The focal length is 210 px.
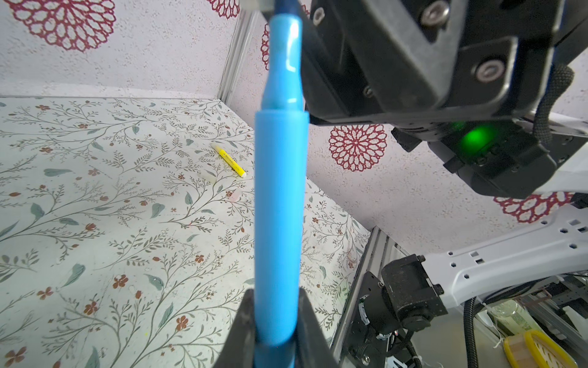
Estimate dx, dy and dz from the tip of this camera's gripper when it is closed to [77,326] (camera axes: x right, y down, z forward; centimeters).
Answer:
(-22.0, 9.9, 13.3)

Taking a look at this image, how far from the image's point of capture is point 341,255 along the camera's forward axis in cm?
49.7

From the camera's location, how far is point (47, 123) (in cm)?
39.1

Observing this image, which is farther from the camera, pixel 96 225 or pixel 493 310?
pixel 493 310

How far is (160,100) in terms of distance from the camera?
62.0 cm

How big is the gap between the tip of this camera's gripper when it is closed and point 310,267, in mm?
363

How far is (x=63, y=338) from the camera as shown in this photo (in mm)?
217

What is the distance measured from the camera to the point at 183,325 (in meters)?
0.270

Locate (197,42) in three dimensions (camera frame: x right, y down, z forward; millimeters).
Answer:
(-250, -412, 654)

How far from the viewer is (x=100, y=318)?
9.46 inches

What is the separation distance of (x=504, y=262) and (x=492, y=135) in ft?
0.769

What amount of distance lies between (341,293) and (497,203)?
1.401 ft

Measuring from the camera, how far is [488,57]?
6.6cm

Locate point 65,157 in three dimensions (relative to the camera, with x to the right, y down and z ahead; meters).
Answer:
(-0.366, -0.039, 0.358)

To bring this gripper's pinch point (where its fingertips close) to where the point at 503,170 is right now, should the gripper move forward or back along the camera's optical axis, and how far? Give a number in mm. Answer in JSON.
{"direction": "forward", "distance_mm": 57}

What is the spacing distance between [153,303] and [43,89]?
1.693 ft

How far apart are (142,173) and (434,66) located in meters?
0.464

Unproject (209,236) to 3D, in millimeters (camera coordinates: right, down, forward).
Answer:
(-122, 93, 376)

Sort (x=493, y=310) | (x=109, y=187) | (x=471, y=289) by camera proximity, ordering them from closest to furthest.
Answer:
(x=471, y=289) → (x=109, y=187) → (x=493, y=310)

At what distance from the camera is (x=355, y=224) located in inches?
24.27

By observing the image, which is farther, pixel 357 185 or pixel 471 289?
pixel 357 185

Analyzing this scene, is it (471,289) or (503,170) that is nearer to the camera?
(503,170)

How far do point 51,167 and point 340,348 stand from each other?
21.69 inches

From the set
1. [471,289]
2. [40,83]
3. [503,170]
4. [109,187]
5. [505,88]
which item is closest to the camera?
[505,88]

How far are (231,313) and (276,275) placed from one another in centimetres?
29.6

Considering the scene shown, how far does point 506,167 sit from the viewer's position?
14.9 cm

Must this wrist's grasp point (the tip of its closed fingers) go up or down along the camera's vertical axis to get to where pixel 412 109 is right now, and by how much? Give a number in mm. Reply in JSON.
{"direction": "up", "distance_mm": 76}
